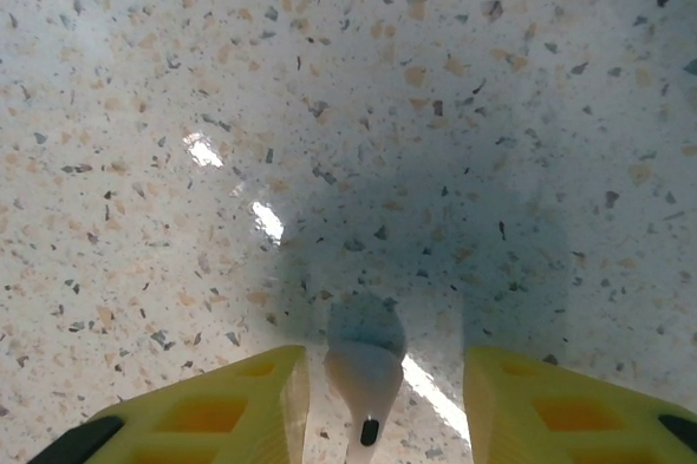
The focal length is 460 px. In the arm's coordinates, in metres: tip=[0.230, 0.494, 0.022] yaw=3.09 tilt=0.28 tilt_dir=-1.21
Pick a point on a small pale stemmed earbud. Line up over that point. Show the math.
Small pale stemmed earbud: pixel (363, 374)
Spot straight below the gripper: (386, 364)
Error right in the picture: about -0.005 m
Error up in the picture: about -0.001 m
Picture right, in the arm's axes = (cos(yaw), sin(yaw)) = (cos(3.09), sin(3.09)) = (-0.999, 0.052)
Picture up, in the arm's axes = (-sin(yaw), cos(yaw)) = (-0.052, -0.999)
Move = error right * picture right + error up * picture up = -0.005 * (-0.999, 0.052) + (-0.001) * (-0.052, -0.999) = (0.005, 0.001) m
New position = tip + move = (0.230, 0.494) + (0.005, 0.001) = (0.235, 0.495) m
Length of the move = sqrt(0.005^2 + 0.001^2) = 0.005 m
Lined up to begin with (within 0.02 m)? 0.005 < 0.02, so yes
